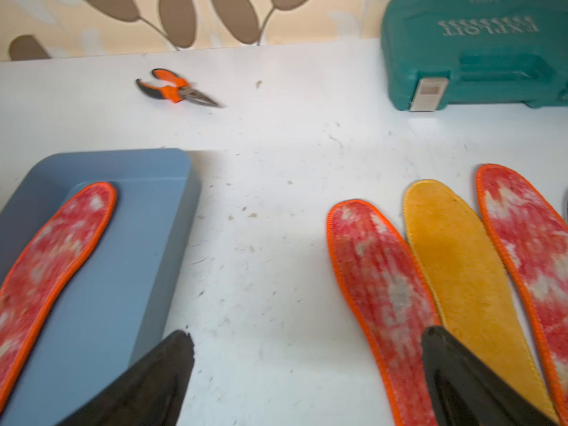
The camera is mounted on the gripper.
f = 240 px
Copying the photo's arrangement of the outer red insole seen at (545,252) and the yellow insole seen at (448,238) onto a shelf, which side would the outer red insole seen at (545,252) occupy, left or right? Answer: right
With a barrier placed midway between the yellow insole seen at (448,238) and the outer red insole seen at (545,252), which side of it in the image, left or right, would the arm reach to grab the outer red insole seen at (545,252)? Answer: right
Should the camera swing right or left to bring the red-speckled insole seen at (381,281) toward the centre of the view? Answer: right
